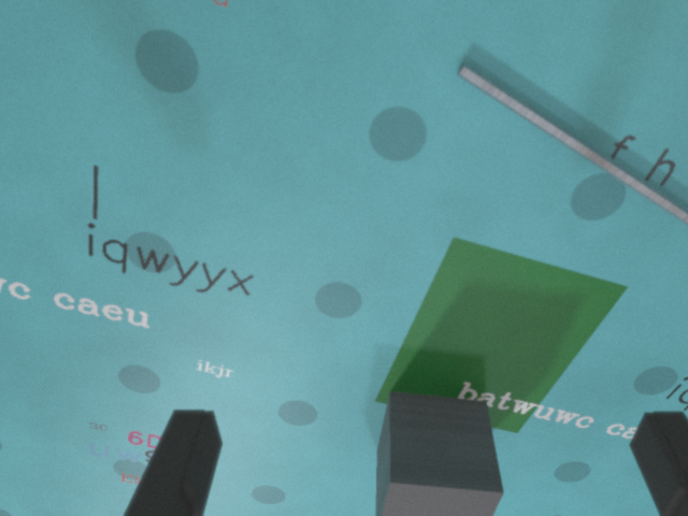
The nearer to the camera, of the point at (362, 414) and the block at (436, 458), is the block at (436, 458).
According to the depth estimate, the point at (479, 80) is 108 mm from the camera.
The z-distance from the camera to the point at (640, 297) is 141 mm.
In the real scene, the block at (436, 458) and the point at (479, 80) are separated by 103 mm, point to point.
